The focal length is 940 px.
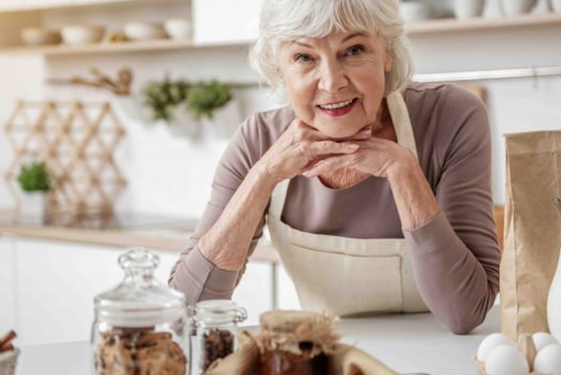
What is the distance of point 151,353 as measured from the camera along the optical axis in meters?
1.05

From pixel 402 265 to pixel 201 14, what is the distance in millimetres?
2019

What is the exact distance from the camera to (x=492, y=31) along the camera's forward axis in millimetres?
3245

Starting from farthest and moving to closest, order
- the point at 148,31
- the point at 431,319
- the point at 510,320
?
the point at 148,31, the point at 431,319, the point at 510,320

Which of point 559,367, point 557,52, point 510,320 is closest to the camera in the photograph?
point 559,367

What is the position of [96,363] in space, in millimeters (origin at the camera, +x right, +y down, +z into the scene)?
(-209, 200, 1076)

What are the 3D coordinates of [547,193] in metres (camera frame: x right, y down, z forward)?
(0.39, 0.01, 1.37)

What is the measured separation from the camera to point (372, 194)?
1.89m

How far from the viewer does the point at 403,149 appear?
1716mm

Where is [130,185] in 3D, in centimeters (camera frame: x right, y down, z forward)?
(-68, -1, 431)

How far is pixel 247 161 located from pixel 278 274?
50.1 inches

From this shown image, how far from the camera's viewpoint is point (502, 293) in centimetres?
140

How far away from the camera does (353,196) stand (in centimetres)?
190

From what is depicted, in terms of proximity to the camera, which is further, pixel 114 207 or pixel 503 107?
pixel 114 207

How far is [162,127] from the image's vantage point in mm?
4155

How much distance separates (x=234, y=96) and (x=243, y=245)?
2.18 meters

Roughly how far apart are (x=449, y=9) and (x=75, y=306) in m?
1.79

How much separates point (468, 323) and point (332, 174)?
0.51m

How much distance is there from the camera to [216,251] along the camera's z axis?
1759 mm

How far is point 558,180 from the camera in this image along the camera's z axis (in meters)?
1.37

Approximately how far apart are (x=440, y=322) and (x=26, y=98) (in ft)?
11.1

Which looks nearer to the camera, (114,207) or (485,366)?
(485,366)

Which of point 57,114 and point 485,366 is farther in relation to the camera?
point 57,114
